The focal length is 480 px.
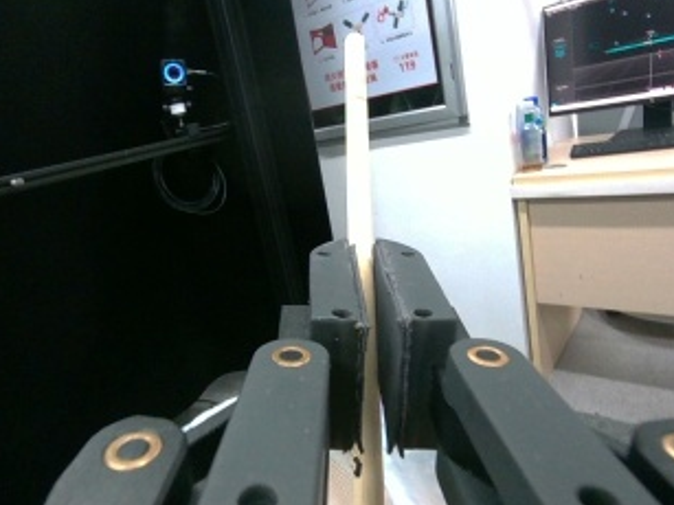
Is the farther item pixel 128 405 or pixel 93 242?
pixel 128 405

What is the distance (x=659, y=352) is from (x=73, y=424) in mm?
1857

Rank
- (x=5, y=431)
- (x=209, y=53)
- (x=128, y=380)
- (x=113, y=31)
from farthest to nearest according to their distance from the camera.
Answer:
1. (x=209, y=53)
2. (x=128, y=380)
3. (x=113, y=31)
4. (x=5, y=431)

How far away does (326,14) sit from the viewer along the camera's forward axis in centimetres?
152.3

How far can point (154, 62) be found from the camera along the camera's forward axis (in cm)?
134.4

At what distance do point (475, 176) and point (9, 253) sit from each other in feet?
4.169

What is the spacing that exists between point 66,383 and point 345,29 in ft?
4.299

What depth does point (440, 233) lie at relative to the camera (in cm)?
160.7

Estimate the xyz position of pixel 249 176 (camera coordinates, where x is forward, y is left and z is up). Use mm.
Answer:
(1541, 286, 246)

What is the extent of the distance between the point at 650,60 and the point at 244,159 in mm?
1267

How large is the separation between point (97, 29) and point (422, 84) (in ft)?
2.990

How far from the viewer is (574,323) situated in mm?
1889

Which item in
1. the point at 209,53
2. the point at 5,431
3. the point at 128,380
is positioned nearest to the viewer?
the point at 5,431

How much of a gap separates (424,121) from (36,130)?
1059mm

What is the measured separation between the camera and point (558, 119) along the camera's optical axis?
1.773 meters

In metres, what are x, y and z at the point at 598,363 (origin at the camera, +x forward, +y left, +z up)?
(1.671, -0.902, -0.383)

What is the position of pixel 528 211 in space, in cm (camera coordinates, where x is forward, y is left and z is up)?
(143.4, -56.7, 12.1)

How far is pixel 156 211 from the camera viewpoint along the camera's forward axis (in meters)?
1.404

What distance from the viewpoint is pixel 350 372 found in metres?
0.079

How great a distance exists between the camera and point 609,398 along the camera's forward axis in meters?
1.501

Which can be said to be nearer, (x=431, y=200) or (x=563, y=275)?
(x=563, y=275)

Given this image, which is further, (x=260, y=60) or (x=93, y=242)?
(x=260, y=60)

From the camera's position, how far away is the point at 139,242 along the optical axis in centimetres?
136.4
